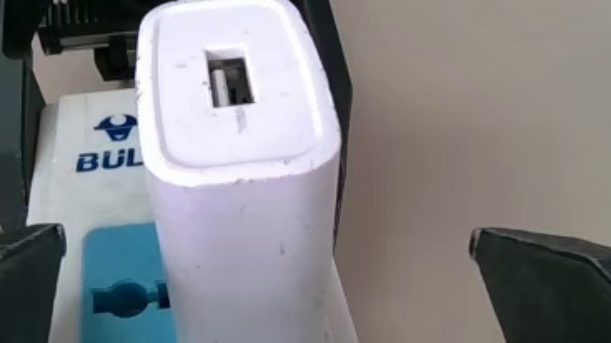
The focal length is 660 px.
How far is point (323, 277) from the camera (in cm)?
9.7
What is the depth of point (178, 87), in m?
0.10
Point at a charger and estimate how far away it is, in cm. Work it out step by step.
Position in the image: (243, 202)
Endpoints: (152, 202), (339, 179)
Size in the image = √((339 - 152)² + (202 - 179)²) = 188 px
Actual size ≈ 2.5 cm
Distance = focal length · actual size / size in the image = 660 · 2.5 / 188 = 8.8 cm
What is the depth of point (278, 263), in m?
0.09
